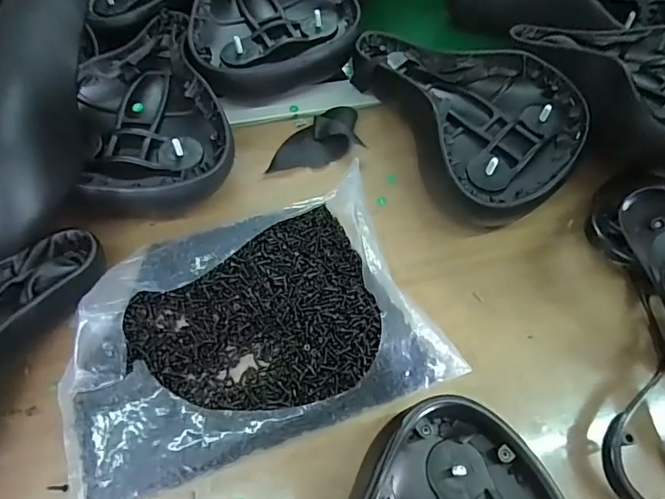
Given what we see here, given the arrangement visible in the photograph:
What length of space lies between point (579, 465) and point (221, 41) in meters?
0.51

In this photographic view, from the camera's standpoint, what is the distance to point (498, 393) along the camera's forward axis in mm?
392

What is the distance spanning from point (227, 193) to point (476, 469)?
1.045 ft

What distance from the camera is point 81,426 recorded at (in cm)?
36.3

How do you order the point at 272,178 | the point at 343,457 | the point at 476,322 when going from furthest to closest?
the point at 272,178 → the point at 476,322 → the point at 343,457

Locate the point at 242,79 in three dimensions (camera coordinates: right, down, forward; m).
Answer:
(-0.090, -0.169, 0.485)

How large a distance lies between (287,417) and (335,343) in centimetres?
6.7

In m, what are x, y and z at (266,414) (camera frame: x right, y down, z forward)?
(-0.050, 0.125, 0.369)

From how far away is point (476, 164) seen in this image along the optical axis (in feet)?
1.45

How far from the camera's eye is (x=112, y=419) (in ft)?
1.17

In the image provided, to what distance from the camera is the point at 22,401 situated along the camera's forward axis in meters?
0.38

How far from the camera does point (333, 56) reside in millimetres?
498

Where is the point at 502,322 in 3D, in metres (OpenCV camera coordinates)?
(0.148, 0.063, 0.421)

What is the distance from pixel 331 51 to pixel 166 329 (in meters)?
0.31

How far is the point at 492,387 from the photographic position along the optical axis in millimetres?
394

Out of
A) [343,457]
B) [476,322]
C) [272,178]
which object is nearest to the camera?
[343,457]

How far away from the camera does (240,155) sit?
1.614 ft

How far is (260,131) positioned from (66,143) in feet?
0.61

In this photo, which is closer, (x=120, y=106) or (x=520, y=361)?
(x=520, y=361)

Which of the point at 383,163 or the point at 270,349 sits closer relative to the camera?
the point at 270,349

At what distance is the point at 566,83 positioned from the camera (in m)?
0.47

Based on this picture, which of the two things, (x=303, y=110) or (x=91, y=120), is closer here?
(x=91, y=120)

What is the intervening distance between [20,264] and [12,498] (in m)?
0.17
